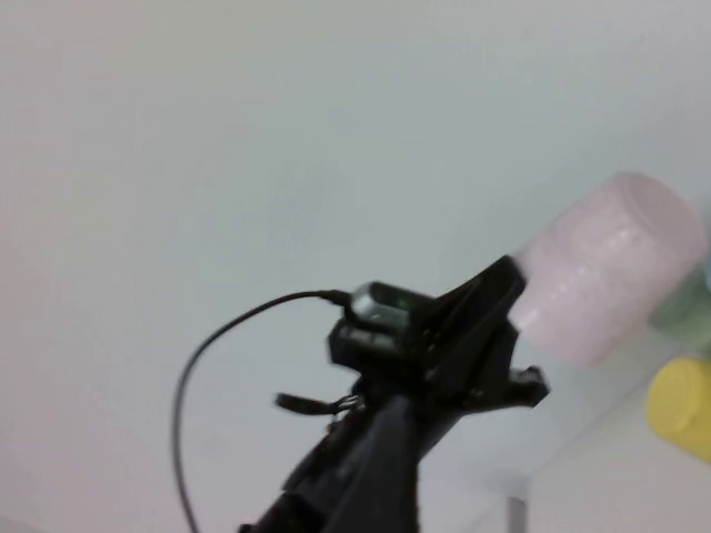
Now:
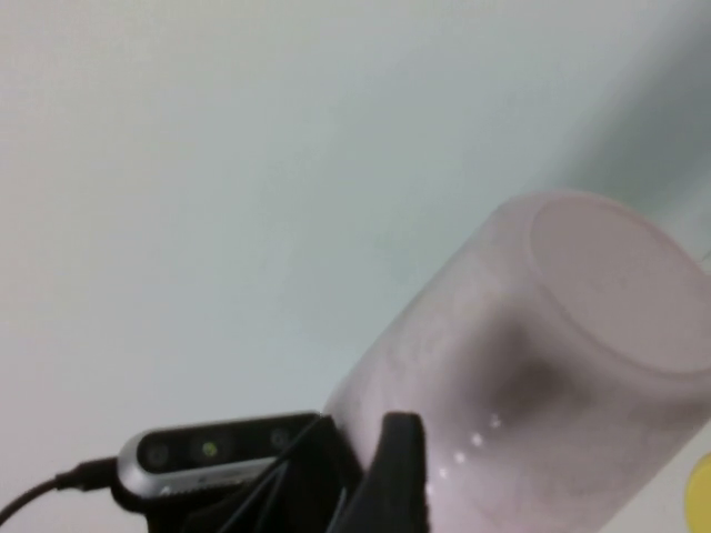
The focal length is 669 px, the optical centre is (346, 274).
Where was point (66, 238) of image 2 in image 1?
[234, 157]
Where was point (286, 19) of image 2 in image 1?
[404, 32]
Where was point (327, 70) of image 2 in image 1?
[424, 68]
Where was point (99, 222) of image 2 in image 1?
[258, 149]
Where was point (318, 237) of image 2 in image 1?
[396, 187]
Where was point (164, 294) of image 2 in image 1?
[285, 212]
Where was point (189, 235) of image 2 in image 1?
[312, 170]
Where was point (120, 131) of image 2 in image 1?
[288, 88]
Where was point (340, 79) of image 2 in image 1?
[431, 75]
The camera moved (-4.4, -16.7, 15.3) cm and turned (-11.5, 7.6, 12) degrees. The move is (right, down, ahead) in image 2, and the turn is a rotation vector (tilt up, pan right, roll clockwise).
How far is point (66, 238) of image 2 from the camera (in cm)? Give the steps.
In image 1: (234, 157)
Lens distortion: small
With the camera's turn undone = (234, 157) rotated by (11.5, -7.6, -12) degrees = (92, 44)
Disparity in y = 44 - 238 = -194 px
Pixels from centre = 44 - 274 = -230 px
Depth = (focal length * move down - pixels from centre * move ahead) / disparity = (669 * (-16.7) - (-230) * 15.3) / (-194) = (-11172.3 - (-3519)) / (-194) = -7653.3 / (-194) = 39.5 cm
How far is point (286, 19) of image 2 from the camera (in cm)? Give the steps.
In image 1: (404, 32)
Lens distortion: small
With the camera's turn undone = (404, 32) rotated by (11.5, -7.6, -12) degrees = (245, -132)
Disparity in y = -132 - 19 = -151 px
Pixels from centre = -132 - 274 = -406 px
Depth = (focal length * move down - pixels from centre * move ahead) / disparity = (669 * (-16.7) - (-406) * 15.3) / (-151) = (-11172.3 - (-6211.8)) / (-151) = -4960.5 / (-151) = 32.9 cm
